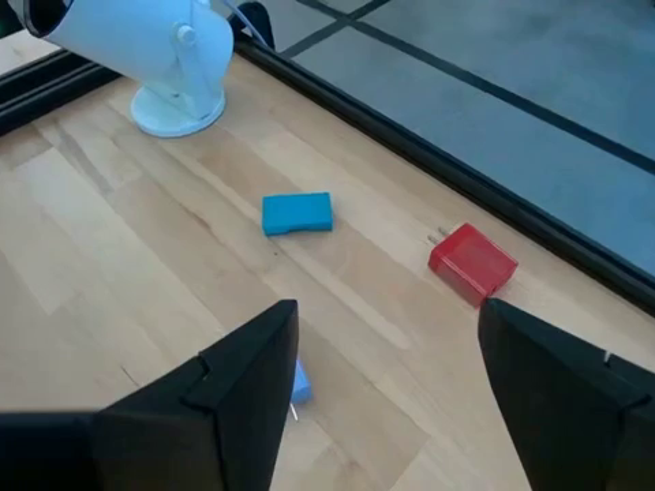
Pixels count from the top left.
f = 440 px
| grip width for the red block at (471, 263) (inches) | 2.3 |
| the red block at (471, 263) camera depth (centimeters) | 35.5 |
